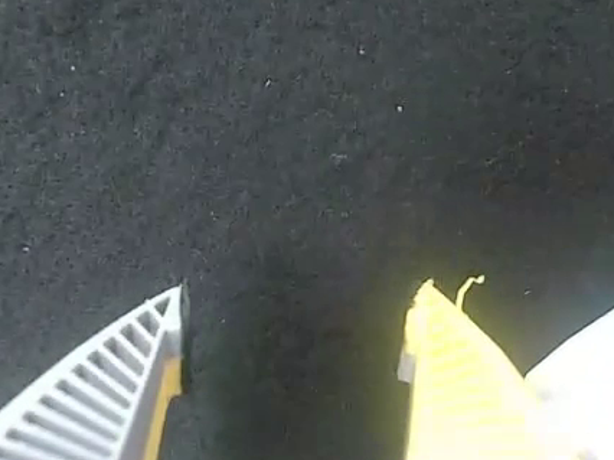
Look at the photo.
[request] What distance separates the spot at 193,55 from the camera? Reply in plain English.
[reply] I'd say 169 millimeters.
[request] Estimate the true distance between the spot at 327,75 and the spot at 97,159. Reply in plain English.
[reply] The distance is about 64 millimeters.
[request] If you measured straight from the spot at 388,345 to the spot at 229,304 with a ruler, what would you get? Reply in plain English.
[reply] 41 millimeters
